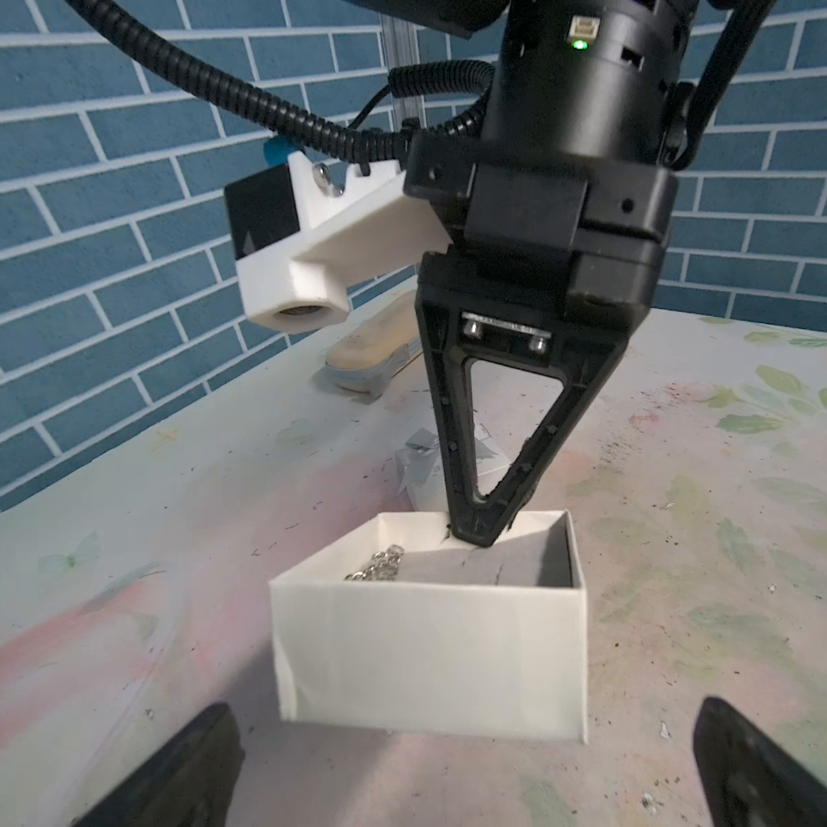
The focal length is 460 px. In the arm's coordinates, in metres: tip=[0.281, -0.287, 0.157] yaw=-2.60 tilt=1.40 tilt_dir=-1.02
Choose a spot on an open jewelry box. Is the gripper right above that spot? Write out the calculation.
Open jewelry box: pixel (432, 643)
Spot straight below the gripper: (464, 706)
Offset right in the image ≈ -0.006 m
Offset up in the image ≈ 0.006 m
Image right, in the arm's axes = (cos(yaw), sin(yaw)) = (cos(-2.60), sin(-2.60)) = (-0.857, -0.516)
Image up, in the arm's axes = (-sin(yaw), cos(yaw)) = (0.516, -0.857)
Move = offset right * image right + offset up * image up = -0.006 * (-0.857, -0.516) + 0.006 * (0.516, -0.857) = (0.008, -0.002) m
Goal = tip + move = (0.281, -0.287) + (0.008, -0.002) = (0.289, -0.289) m
Distance to move = sqrt(0.008^2 + (-0.002)^2) = 0.008 m
Lined up (within 0.02 m)? 0.008 < 0.02, so yes
